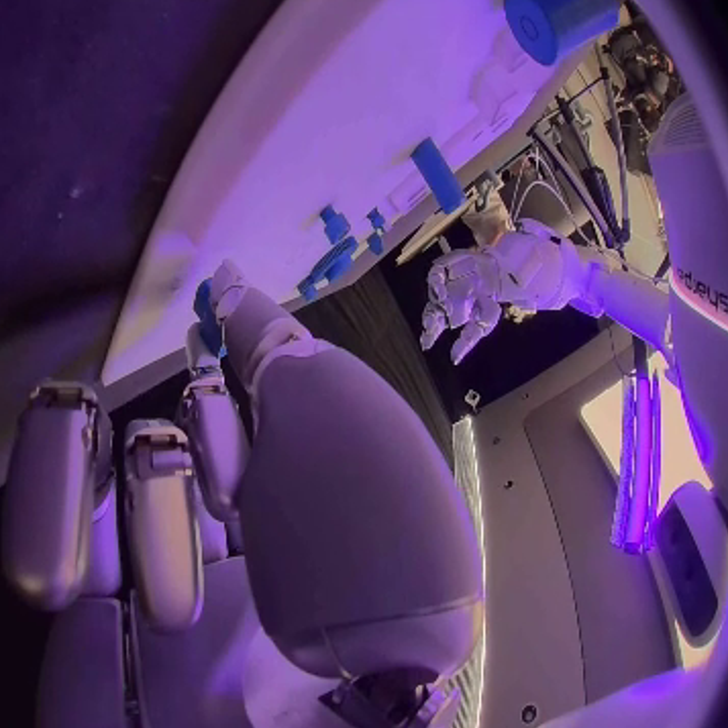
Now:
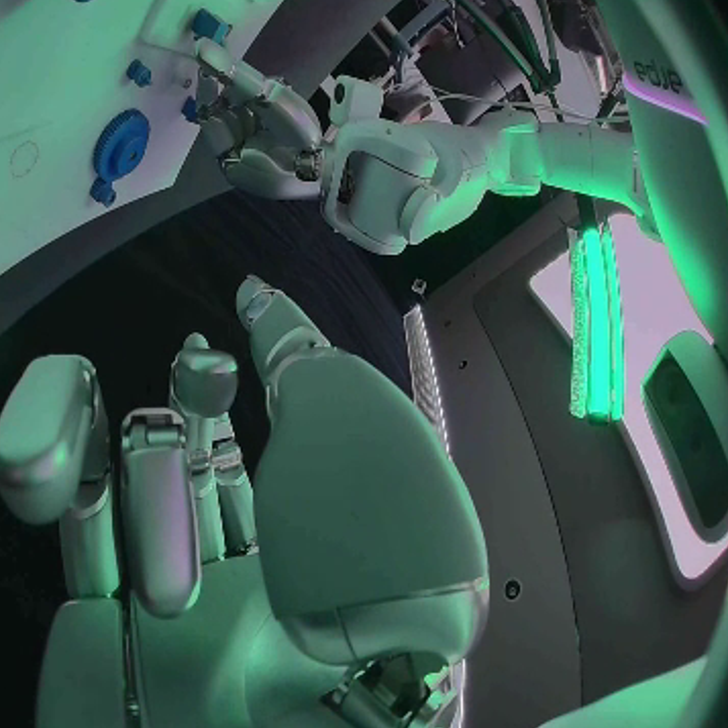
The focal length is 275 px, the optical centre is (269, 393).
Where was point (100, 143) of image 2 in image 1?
[324, 258]
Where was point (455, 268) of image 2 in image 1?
[509, 385]
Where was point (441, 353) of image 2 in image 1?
[487, 470]
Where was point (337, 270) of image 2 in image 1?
[400, 369]
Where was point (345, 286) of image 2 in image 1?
[405, 387]
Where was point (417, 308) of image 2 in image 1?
[467, 419]
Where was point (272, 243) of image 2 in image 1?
[348, 334]
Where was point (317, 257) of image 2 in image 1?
[384, 355]
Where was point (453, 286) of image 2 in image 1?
[506, 403]
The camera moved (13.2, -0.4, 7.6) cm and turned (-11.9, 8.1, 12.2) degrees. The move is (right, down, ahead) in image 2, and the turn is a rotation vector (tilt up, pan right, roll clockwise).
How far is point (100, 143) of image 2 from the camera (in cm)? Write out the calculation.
Match in image 1: (324, 258)
Lens distortion: too large to triangulate
Depth by eye ≈ 16.9 cm
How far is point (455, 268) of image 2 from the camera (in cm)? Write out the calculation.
Match in image 1: (509, 385)
Lens distortion: too large to triangulate
Depth by eye ≈ 264.0 cm
